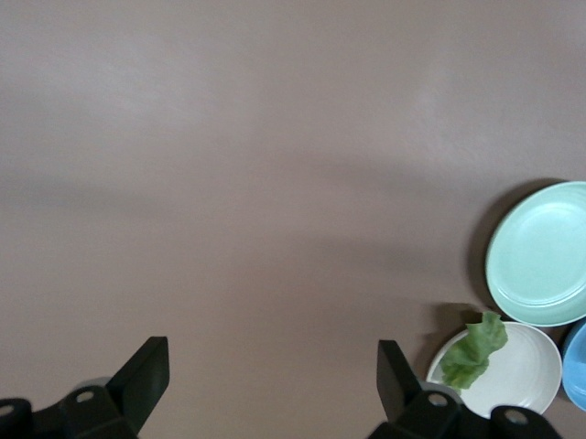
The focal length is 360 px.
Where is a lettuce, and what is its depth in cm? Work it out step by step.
Position in the image: (473, 350)
Edge pixels: (459, 340), (488, 362)
Span in the image = √((488 - 459)² + (362 - 340)²) = 36 px
True span ≈ 4.4 cm
Distance from the camera = focal length × true span / span in the image = 360 × 4.4 / 36 = 44.0 cm
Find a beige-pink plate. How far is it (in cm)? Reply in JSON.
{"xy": [526, 375], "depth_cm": 50.7}
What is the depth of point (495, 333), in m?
0.451
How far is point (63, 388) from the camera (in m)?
0.476
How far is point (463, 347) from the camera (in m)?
0.456
